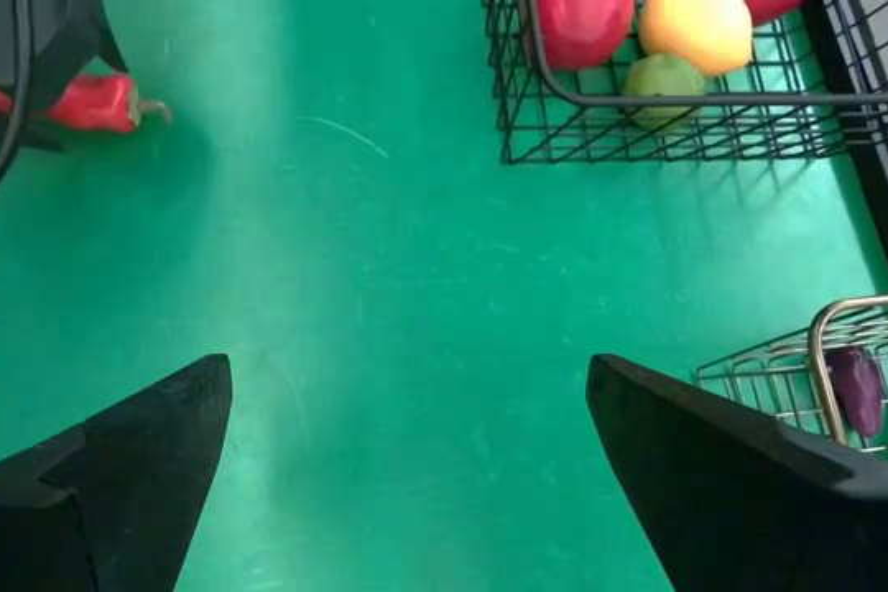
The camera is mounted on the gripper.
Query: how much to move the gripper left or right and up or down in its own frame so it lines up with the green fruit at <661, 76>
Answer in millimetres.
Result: right by 175 millimetres / up by 66 millimetres
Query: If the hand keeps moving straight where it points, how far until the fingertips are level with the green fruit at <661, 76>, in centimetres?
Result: 27.4 centimetres
